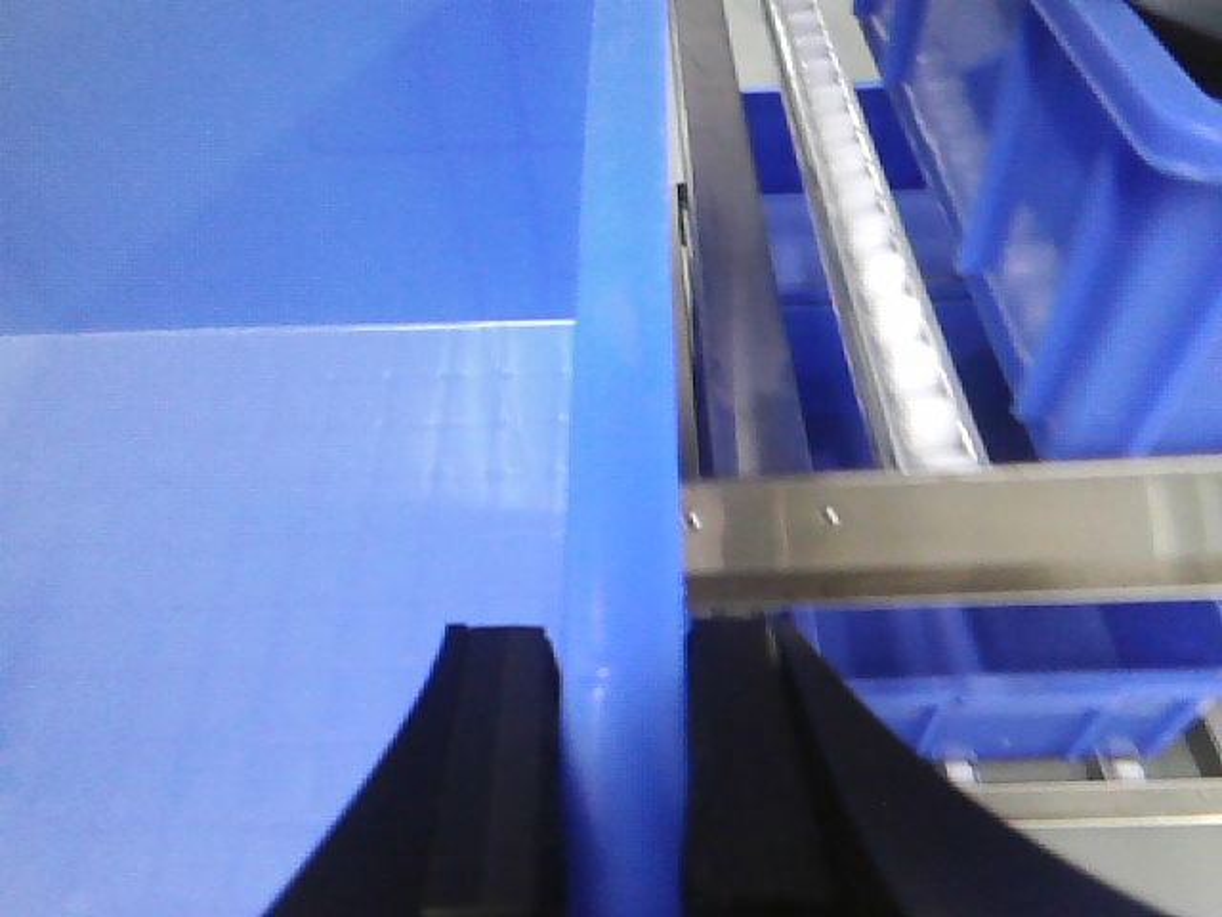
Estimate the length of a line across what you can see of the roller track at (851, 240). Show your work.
Actual span ≈ 4.6 cm
Edges: (821, 252), (901, 223)
Span in pixels = √((901 - 821)² + (252 - 223)²) = 85 px
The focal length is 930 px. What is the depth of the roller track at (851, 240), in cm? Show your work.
Distance from the camera = focal length × actual span / span in pixels = 930 × 4.6 / 85 = 50.3 cm
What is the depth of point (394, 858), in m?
0.073
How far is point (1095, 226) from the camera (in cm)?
32.3
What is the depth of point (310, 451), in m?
0.309
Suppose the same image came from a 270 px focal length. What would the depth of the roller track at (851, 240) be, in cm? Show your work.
Distance from the camera = focal length × actual span / span in pixels = 270 × 4.6 / 85 = 14.6 cm
